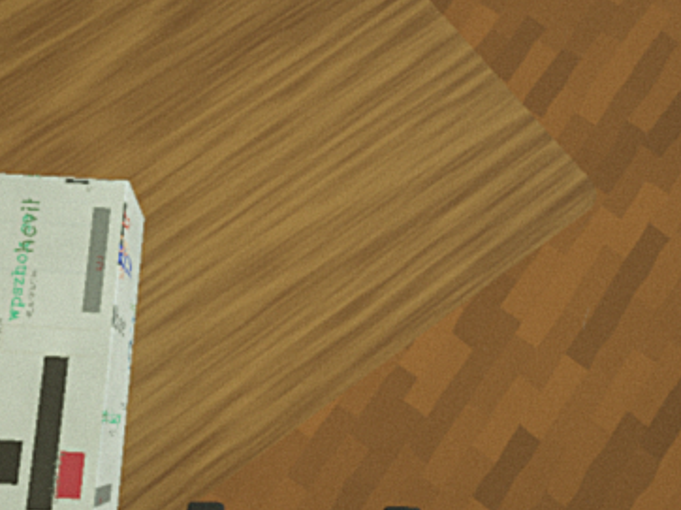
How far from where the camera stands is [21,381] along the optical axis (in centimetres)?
21.3

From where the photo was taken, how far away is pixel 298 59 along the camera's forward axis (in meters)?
0.325

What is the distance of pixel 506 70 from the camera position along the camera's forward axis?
13.44 inches

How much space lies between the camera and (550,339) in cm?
30.0

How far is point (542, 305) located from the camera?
0.305m

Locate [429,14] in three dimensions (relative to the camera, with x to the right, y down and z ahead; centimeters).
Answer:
(4.3, -12.3, 34.5)

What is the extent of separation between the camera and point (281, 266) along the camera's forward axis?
0.951ft

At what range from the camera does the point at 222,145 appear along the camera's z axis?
304 millimetres

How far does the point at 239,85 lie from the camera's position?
31.5cm

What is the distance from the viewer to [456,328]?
29.5 cm
